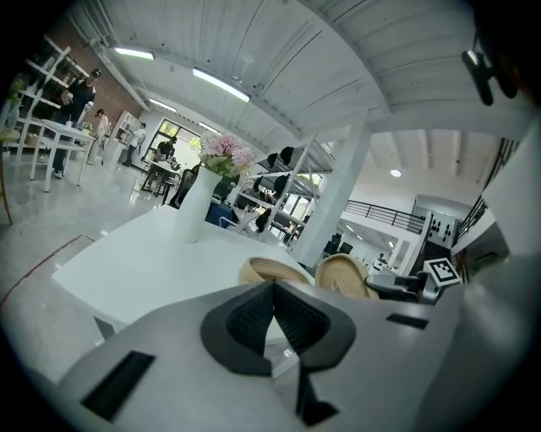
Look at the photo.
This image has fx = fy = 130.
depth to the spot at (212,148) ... 28 centimeters
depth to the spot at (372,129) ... 128 centimeters
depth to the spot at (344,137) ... 174 centimeters
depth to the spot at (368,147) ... 132 centimeters
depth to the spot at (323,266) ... 34 centimeters
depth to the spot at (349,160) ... 127 centimeters
